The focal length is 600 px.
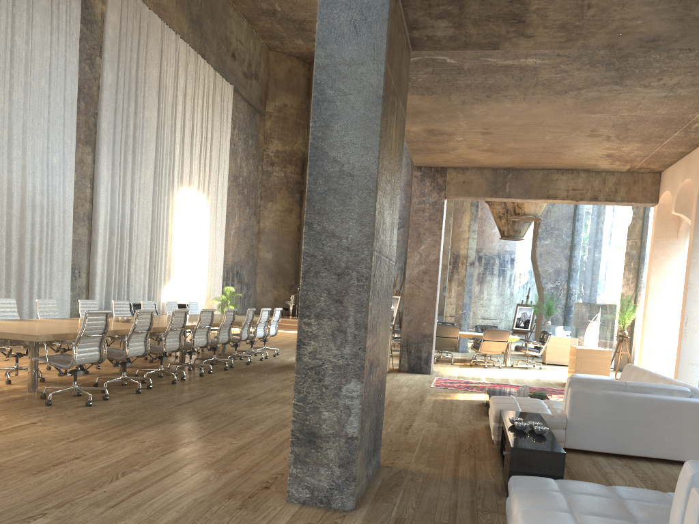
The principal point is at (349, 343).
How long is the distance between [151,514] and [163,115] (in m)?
16.1

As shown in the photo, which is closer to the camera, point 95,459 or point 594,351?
point 95,459

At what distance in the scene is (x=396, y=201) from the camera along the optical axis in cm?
451

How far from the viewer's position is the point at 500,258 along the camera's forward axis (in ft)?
78.7

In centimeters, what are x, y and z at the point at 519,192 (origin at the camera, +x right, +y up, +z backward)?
(306, 271, -1079)

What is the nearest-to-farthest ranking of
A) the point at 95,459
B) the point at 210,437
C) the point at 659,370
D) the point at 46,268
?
1. the point at 95,459
2. the point at 210,437
3. the point at 659,370
4. the point at 46,268

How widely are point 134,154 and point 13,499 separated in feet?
46.5

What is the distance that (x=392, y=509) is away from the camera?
3.86 m

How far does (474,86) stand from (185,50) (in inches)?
560

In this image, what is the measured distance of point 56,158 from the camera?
13.0 metres

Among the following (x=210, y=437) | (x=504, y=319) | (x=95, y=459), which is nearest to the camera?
(x=95, y=459)

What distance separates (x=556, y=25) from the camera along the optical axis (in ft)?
13.3

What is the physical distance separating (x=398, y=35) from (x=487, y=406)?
5.15 metres

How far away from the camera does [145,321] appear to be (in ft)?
24.3

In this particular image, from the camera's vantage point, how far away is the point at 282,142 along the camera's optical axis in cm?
2604

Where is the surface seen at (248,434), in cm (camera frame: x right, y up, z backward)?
(-95, -85, -561)

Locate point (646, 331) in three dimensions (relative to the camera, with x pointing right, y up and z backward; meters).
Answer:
(5.23, 0.20, -10.57)

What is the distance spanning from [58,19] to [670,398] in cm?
1376

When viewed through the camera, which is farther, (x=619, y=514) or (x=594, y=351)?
(x=594, y=351)

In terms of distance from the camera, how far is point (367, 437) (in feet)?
13.4

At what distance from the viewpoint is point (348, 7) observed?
3593mm

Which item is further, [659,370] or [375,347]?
[659,370]

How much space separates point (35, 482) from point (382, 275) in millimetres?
2662
